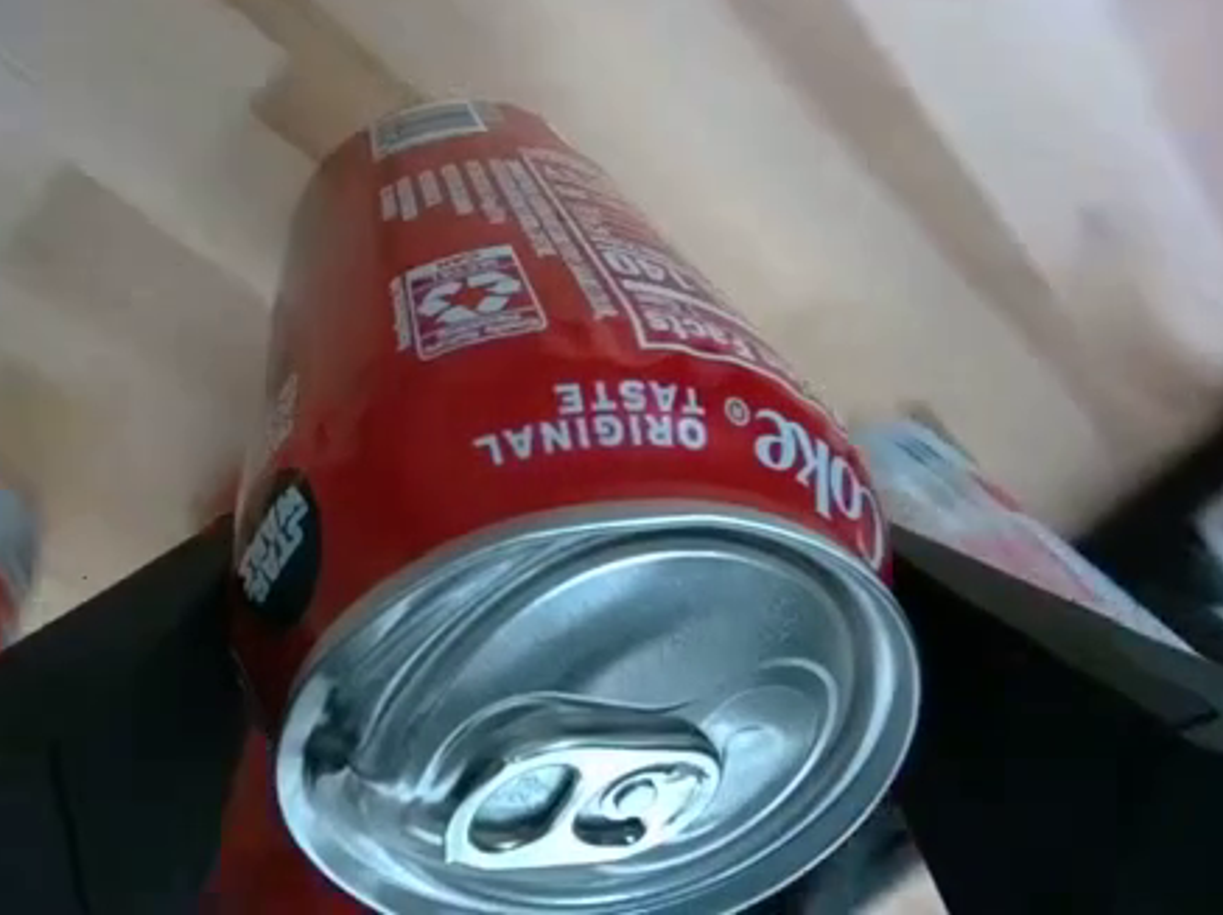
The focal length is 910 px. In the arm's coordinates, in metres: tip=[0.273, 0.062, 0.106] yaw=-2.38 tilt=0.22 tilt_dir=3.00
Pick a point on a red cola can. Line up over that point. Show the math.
Red cola can: pixel (547, 412)
Where the gripper would land: (573, 560)
Offset right in the picture ≈ -0.009 m
Offset up in the picture ≈ 0.036 m
Picture right, in the arm's axes = (cos(yaw), sin(yaw)) = (cos(-2.38), sin(-2.38)) = (-0.724, -0.690)
Picture up, in the arm's axes = (-sin(yaw), cos(yaw)) = (0.690, -0.724)
Move = offset right × picture right + offset up × picture up = -0.009 × (-0.724, -0.690) + 0.036 × (0.690, -0.724) = (0.031, -0.020) m
Goal = tip + move = (0.273, 0.062) + (0.031, -0.020) = (0.304, 0.042) m
Distance to move = √(0.031² + (-0.020)²) = 0.037 m
Already lined up (within 0.02 m)? 0.037 ≥ 0.02, so no
